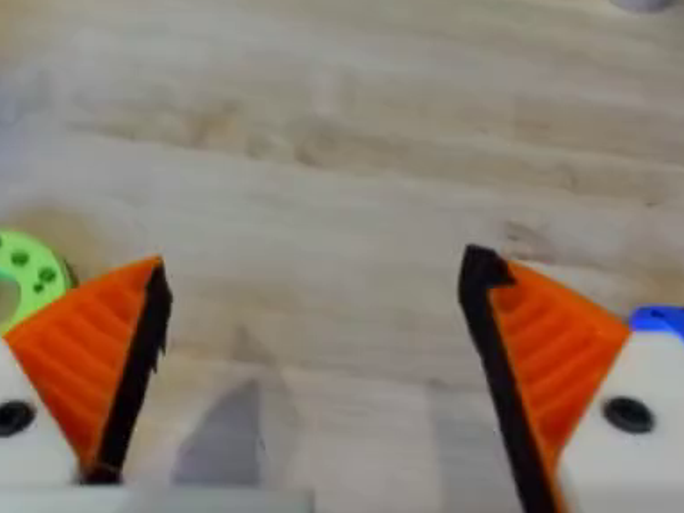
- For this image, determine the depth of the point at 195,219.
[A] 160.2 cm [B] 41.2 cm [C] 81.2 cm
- [B]
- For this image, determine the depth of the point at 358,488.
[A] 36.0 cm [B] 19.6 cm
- [A]
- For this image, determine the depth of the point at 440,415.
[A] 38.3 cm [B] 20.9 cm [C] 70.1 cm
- [A]
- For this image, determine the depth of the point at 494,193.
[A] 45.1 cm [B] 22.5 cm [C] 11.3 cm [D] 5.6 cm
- [A]
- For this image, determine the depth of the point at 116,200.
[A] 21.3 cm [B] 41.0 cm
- [B]
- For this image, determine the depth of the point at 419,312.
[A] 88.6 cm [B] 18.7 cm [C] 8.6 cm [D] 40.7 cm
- [D]
